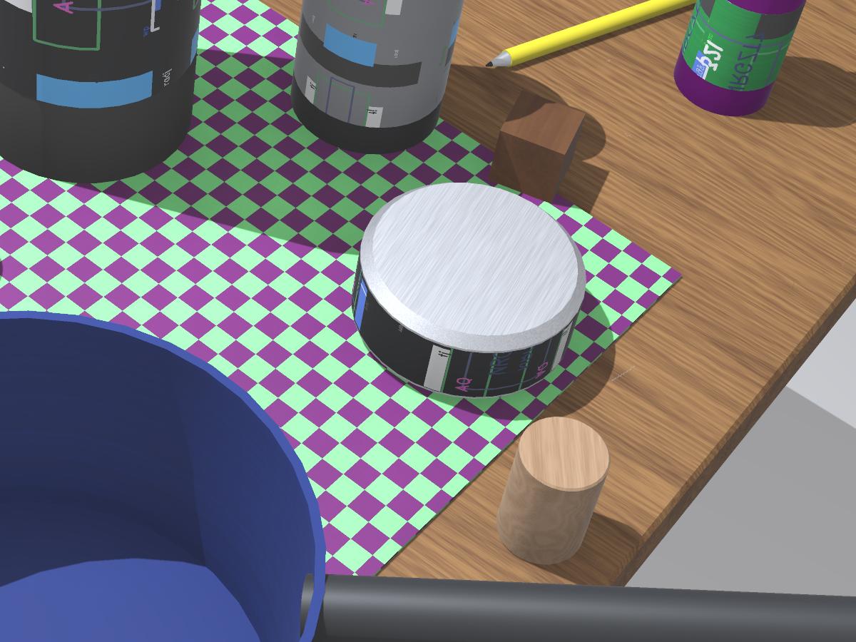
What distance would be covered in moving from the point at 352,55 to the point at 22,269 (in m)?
0.15

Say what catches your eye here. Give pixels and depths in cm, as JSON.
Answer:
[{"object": "cylinder", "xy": [552, 489], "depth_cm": 62.3}]

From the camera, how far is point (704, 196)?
79.2 cm

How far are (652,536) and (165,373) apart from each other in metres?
0.20

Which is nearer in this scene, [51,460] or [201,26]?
[51,460]

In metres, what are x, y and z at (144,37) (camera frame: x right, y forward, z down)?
(-0.104, 0.695, -0.104)

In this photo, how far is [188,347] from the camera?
2.276 ft

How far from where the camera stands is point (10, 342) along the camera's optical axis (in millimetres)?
575

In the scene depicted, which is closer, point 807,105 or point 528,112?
point 528,112

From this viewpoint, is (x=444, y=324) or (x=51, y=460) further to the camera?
(x=444, y=324)

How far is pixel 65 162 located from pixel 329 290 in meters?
0.12

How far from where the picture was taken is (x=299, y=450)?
67.0 cm

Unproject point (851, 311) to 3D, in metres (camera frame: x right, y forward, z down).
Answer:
(0.437, 1.950, -0.010)

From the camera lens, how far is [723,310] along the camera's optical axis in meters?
0.75

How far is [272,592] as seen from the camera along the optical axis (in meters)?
0.59

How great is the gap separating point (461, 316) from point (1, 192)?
191 millimetres

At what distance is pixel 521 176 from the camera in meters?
0.77

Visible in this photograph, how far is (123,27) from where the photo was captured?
68.6 cm
